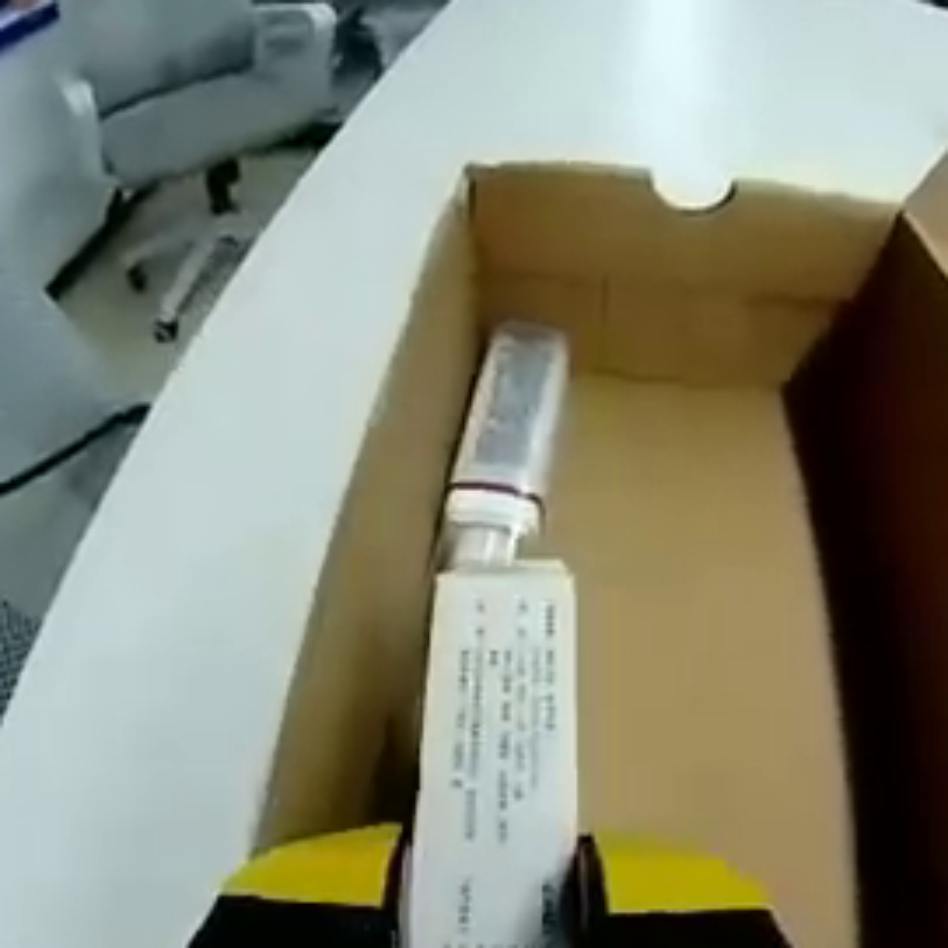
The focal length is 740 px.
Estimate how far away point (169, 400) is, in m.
0.287
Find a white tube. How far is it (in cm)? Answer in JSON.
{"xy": [501, 477], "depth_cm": 21.8}
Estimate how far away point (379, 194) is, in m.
0.399
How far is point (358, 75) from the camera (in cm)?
204.9
